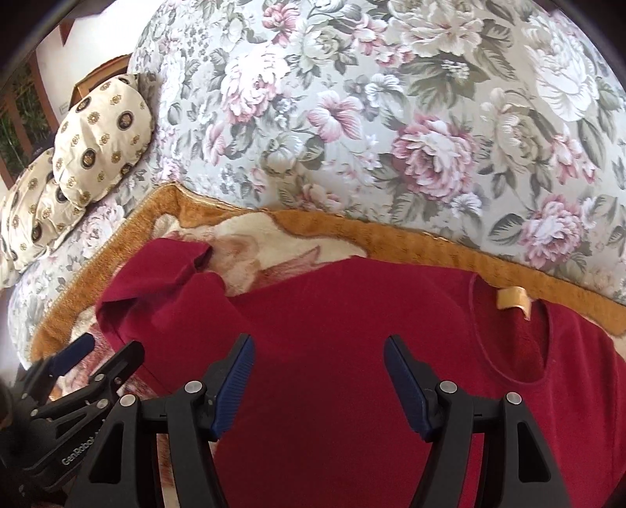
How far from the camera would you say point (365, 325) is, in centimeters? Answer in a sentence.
Point (365, 325) sits 17.2 cm from the camera.

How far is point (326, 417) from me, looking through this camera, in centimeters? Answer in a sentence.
The distance from the camera to point (326, 417) is 13.3 cm.

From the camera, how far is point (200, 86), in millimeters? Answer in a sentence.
From the lens, point (200, 86) is about 268 mm away.

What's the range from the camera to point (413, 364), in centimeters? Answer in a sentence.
The z-distance from the camera to point (413, 364) is 8.6 cm.

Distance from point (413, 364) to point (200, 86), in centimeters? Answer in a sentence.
Point (200, 86) and point (413, 364) sit about 45.5 cm from each other.

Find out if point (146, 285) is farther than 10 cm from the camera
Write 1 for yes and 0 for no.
1

